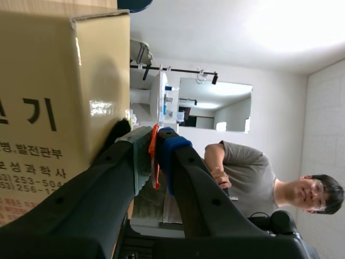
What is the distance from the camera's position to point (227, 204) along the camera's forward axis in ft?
0.208

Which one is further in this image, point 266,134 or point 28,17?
point 266,134

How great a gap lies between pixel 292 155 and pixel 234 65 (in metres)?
1.245

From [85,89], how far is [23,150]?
6.0 cm

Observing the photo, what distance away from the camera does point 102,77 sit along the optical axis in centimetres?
13.2

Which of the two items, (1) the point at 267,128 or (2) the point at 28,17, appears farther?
(1) the point at 267,128

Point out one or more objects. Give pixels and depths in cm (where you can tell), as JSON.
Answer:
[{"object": "handle", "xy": [154, 156]}, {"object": "person", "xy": [252, 175], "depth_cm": 99.2}]

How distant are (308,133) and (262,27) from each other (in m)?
1.372

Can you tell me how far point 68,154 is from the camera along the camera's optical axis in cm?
12.8

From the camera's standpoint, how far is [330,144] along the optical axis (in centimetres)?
201.8

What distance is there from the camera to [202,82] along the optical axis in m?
2.623

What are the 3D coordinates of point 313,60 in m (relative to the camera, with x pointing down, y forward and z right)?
(-0.675, 2.064, 1.369)

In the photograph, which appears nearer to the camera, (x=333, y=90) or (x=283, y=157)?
(x=333, y=90)

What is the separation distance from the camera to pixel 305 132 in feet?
7.834

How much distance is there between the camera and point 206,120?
9.191 feet

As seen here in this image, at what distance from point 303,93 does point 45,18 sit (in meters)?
2.842

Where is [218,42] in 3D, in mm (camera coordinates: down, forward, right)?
(-802, 1962, 394)

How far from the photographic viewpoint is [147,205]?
105.5cm
